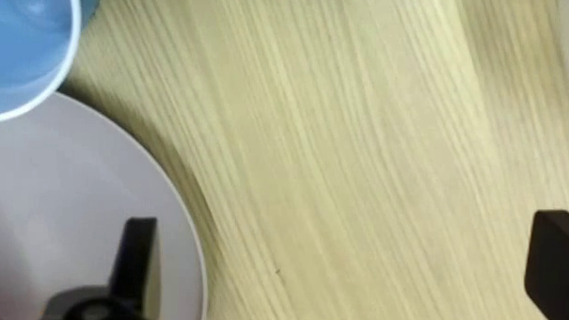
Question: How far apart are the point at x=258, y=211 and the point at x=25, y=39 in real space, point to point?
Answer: 166 mm

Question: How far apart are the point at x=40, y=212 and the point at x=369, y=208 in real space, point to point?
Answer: 199 mm

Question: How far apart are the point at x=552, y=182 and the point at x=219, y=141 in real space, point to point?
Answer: 194 mm

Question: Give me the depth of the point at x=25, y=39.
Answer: 353 mm

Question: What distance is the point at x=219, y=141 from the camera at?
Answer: 403 mm

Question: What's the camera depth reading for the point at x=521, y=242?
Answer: 429 mm

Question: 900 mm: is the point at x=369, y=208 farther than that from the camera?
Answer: nope

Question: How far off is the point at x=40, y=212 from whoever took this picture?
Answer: 408 mm

